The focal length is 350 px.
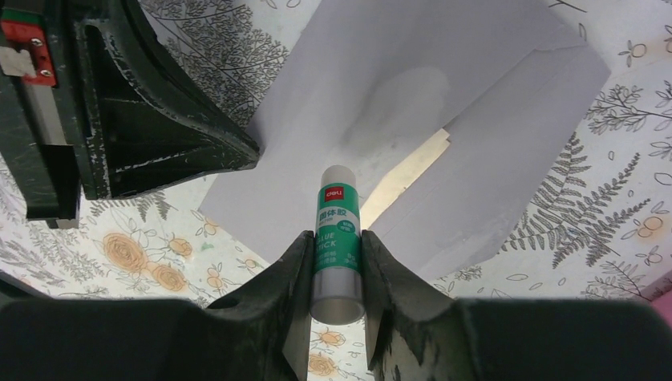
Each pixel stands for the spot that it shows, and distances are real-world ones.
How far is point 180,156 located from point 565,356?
182 millimetres

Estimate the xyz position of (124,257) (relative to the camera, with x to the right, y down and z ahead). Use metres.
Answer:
(-0.176, 0.056, 0.288)

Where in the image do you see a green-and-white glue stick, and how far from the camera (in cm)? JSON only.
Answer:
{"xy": [338, 230], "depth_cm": 13.7}

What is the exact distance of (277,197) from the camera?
229 mm

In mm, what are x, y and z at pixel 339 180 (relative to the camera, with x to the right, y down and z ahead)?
(2, -4, 162)

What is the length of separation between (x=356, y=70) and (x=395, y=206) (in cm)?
8.3

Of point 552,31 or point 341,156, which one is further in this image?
point 341,156

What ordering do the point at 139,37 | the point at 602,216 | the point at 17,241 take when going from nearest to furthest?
the point at 139,37
the point at 602,216
the point at 17,241

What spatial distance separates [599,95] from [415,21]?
0.314 feet

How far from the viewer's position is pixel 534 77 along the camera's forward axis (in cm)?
16.7

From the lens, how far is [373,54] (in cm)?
17.8

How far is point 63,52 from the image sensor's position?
0.097 metres

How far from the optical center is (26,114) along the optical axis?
0.348ft

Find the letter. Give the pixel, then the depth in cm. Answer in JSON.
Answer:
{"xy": [405, 171], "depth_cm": 20.2}

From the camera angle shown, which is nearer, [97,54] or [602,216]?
[97,54]

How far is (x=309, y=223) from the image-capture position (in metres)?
0.232

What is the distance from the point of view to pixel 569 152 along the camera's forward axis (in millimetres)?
179

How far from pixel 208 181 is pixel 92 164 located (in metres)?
0.093

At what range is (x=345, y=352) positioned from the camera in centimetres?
28.3
